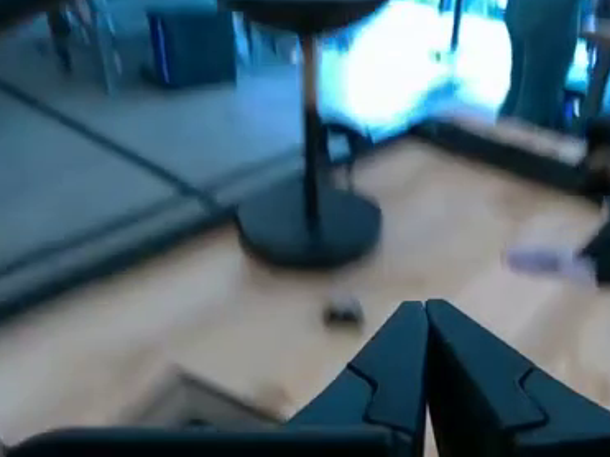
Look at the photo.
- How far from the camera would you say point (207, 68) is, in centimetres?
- 346.1 centimetres
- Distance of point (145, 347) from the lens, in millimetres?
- 442 millimetres
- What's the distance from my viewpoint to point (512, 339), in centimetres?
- 43.9 centimetres
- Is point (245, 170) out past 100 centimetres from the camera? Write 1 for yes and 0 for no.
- 1
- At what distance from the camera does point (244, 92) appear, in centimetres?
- 351.7 centimetres
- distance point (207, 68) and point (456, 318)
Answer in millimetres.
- 3575 millimetres
